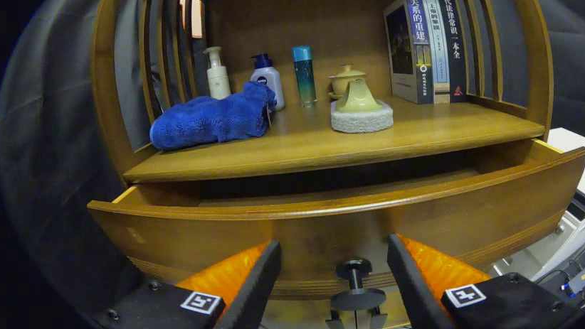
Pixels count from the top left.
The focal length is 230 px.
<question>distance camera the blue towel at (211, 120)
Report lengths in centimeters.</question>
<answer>27.6 centimeters</answer>
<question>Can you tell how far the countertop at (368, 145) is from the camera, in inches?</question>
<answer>8.3 inches</answer>
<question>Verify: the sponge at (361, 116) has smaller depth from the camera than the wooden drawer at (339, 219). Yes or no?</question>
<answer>no</answer>
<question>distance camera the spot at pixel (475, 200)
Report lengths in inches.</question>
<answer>4.7 inches</answer>
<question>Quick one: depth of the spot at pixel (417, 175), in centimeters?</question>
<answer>35.1 centimeters</answer>
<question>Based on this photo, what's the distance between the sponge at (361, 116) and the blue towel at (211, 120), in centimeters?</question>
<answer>18.1 centimeters</answer>
